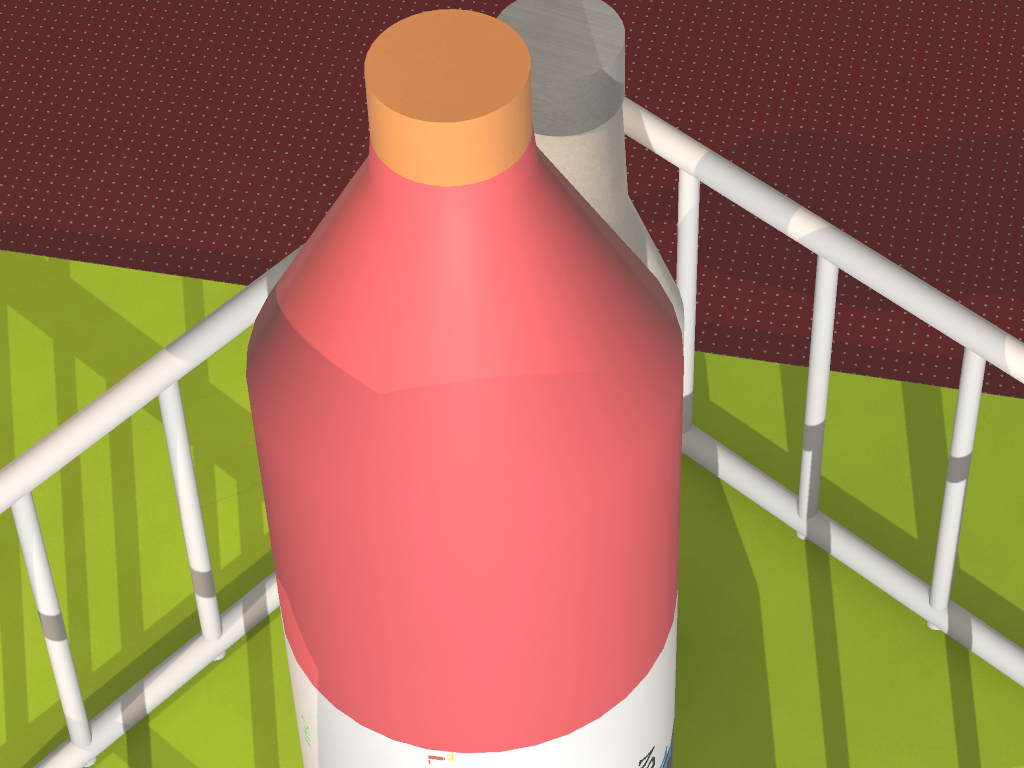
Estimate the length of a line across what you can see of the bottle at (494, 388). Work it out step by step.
Actual span ≈ 8.6 cm
Endpoints: (248, 388), (682, 388)
Span in the image = 682 - 248 = 434 px
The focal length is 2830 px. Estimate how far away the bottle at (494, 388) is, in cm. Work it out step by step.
Depth = focal length · actual span / span in the image = 2830 · 8.6 / 434 = 56.1 cm
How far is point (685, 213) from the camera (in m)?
0.773
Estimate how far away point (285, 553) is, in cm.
58.2
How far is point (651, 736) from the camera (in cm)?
63.2
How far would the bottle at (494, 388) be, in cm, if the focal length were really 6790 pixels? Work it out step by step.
Depth = focal length · actual span / span in the image = 6790 · 8.6 / 434 = 134.5 cm
